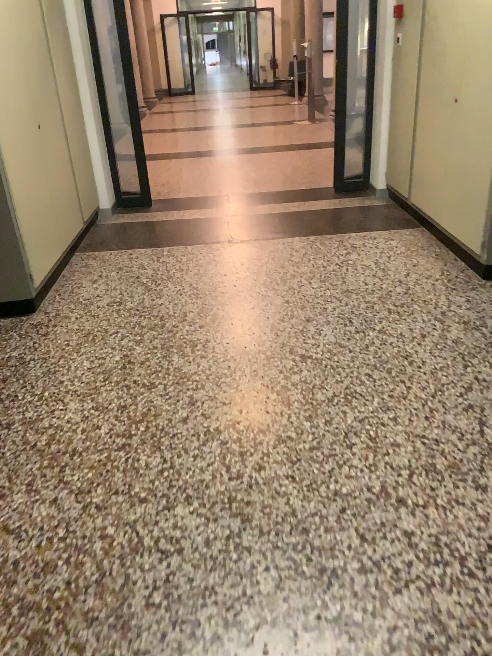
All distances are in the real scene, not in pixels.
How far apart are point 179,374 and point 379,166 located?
326 cm

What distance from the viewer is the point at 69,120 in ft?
13.5

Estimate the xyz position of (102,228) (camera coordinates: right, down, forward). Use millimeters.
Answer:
(-1206, -786, 4613)

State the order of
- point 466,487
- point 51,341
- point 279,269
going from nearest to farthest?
point 466,487 → point 51,341 → point 279,269

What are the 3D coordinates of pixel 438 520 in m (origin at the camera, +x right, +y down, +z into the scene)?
(0.60, 0.62, 1.69)

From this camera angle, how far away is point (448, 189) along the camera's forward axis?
11.6 feet

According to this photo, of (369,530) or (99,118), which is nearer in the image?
(369,530)

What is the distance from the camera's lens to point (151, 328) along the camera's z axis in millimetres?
2969

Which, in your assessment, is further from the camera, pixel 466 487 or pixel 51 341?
pixel 51 341

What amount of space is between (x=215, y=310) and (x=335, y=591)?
1.86 m

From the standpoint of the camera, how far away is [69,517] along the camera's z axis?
1789 mm

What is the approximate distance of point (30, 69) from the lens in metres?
3.24

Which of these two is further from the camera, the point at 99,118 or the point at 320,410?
the point at 99,118

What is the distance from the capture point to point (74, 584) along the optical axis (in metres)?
1.56

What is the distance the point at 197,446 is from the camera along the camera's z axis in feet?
6.84

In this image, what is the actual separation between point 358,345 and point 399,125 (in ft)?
8.19

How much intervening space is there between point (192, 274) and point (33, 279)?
3.27 ft

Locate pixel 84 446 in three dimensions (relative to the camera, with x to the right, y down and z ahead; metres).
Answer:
(-0.62, 0.49, 2.12)

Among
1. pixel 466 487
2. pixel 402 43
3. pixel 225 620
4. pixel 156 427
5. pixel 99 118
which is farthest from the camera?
pixel 99 118

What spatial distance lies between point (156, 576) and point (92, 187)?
379 cm

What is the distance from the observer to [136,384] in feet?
8.14

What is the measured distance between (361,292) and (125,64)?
3100 millimetres

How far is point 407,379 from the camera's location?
2.39m
